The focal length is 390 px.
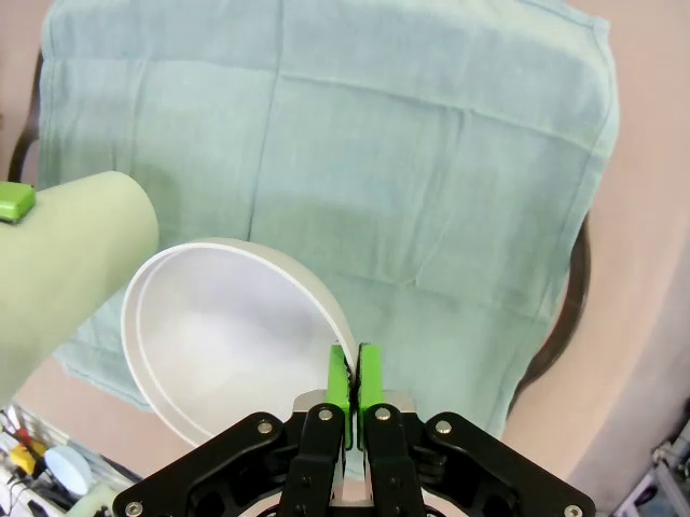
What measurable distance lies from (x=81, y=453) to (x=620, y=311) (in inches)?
34.21

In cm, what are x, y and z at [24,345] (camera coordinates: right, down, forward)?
(-12.7, 3.1, 11.5)

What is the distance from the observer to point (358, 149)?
0.213m

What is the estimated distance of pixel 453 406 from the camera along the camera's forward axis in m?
0.250

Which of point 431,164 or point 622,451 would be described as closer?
point 431,164

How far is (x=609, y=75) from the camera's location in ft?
0.552

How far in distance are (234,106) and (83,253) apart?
12.2 cm

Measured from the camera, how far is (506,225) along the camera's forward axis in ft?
0.702

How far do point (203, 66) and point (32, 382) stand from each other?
0.407 m

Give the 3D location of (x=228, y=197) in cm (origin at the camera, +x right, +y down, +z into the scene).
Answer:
(-7.4, -4.3, 23.3)

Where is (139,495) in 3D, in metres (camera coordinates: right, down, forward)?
(-0.050, 0.055, 0.074)

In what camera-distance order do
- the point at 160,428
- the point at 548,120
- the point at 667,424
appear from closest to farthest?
1. the point at 548,120
2. the point at 160,428
3. the point at 667,424

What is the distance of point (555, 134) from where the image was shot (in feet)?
0.617

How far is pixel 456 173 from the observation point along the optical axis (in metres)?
0.209

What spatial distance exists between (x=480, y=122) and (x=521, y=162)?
0.032 m

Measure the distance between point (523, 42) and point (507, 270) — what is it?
0.132 metres

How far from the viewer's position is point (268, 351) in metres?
0.184

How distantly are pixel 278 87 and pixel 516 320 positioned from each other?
0.654 ft

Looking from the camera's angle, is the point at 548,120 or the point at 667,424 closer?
the point at 548,120

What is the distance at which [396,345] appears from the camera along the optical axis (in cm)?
24.9

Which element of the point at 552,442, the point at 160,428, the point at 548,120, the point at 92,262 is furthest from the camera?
the point at 160,428

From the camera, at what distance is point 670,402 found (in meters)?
1.189

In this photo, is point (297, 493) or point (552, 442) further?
point (552, 442)
